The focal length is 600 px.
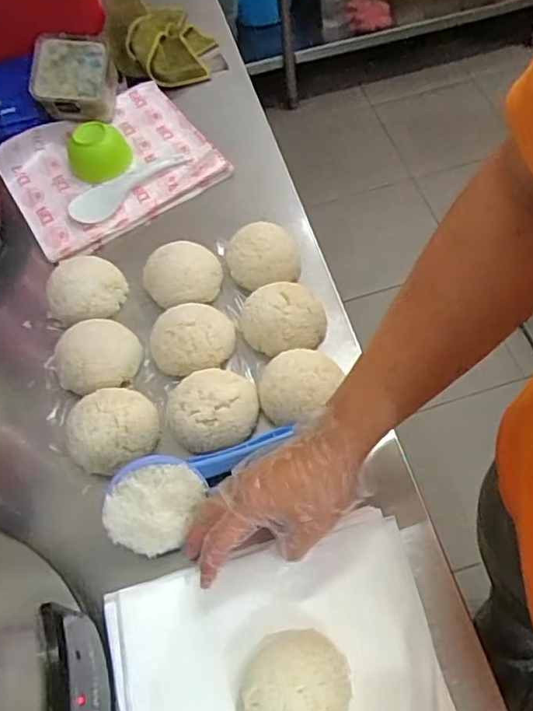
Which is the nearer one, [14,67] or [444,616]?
[444,616]

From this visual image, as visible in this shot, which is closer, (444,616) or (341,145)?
(444,616)

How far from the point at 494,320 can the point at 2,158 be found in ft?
2.46

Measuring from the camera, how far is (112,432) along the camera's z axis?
62.8 cm

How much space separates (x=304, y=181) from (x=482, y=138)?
62.5cm

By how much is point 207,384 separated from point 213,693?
28.6 centimetres

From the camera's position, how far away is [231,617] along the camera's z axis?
1.820 ft

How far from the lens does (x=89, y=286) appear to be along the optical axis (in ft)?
2.41

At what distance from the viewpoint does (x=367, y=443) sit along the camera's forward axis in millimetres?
499

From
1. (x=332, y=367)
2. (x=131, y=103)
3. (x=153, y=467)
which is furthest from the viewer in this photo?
(x=131, y=103)

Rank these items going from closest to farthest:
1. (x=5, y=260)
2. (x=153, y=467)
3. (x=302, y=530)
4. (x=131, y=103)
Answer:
1. (x=302, y=530)
2. (x=153, y=467)
3. (x=5, y=260)
4. (x=131, y=103)

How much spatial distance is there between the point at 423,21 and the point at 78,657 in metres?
2.19

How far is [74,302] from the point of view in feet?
2.39

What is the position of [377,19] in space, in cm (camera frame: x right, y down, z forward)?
(37.2, -111.4, 197.9)

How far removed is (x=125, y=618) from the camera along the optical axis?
56.0 centimetres

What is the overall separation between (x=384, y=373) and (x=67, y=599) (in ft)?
1.16

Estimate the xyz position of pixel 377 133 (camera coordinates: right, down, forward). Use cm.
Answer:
(37.8, -74.9, 200.8)

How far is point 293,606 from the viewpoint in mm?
551

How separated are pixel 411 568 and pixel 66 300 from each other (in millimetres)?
489

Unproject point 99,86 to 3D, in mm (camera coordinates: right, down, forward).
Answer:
(-242, -392, 902)

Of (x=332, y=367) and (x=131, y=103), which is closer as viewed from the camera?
(x=332, y=367)

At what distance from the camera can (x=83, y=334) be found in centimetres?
68.3

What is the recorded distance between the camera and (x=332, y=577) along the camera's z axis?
55.7 centimetres
